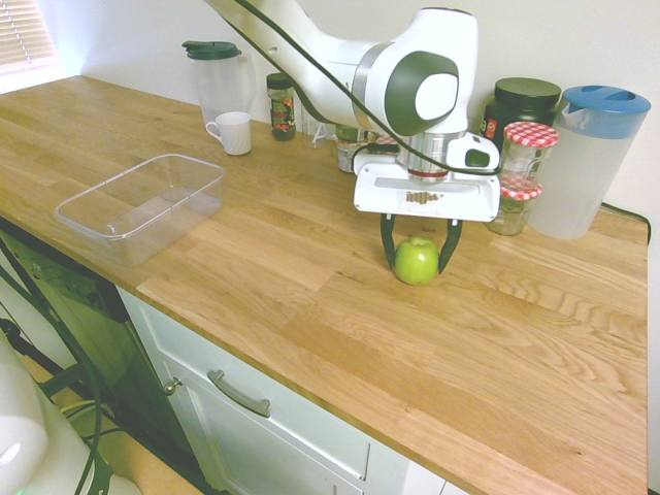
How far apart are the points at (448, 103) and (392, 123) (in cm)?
6.9
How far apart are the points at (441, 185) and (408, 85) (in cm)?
18.5
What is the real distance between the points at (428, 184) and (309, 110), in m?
0.185
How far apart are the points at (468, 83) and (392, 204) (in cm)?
18.2
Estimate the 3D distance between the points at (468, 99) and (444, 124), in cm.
4.1
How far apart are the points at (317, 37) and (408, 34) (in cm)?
9.9
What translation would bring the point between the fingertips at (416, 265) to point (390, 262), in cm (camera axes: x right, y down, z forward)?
-4.1, -0.5, -0.4
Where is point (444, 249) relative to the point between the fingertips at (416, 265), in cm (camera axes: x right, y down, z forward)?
3.5, -2.6, -3.7
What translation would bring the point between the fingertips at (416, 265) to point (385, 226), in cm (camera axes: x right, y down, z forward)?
-5.3, -6.0, -3.3
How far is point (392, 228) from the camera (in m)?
0.599
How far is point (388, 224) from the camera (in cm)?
59.7
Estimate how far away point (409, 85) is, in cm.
39.3
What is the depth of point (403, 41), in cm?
41.2
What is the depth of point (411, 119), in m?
0.411
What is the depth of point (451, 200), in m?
0.550
